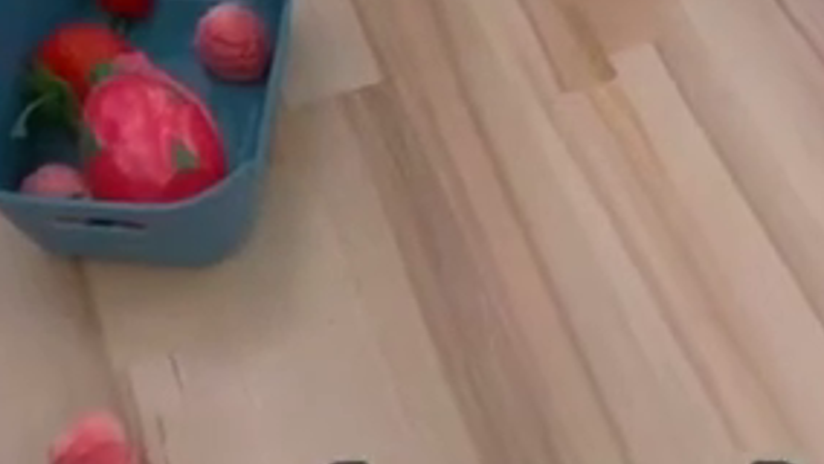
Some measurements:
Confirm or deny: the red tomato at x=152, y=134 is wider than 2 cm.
yes
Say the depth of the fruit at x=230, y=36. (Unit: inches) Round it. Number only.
15
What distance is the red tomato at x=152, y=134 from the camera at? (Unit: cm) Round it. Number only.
32
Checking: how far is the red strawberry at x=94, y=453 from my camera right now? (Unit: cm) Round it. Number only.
30
